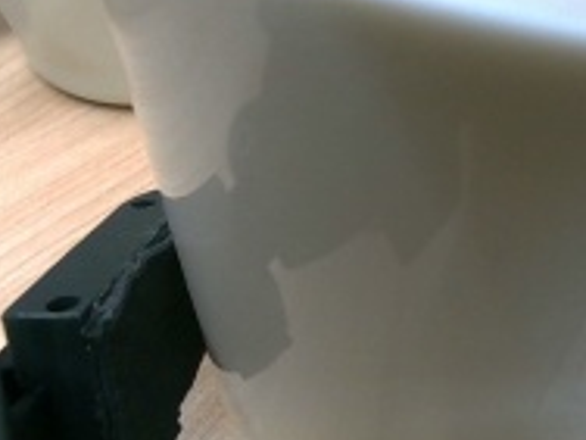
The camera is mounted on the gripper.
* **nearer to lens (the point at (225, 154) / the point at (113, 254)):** the point at (225, 154)
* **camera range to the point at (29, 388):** 8 cm
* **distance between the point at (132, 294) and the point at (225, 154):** 3 cm
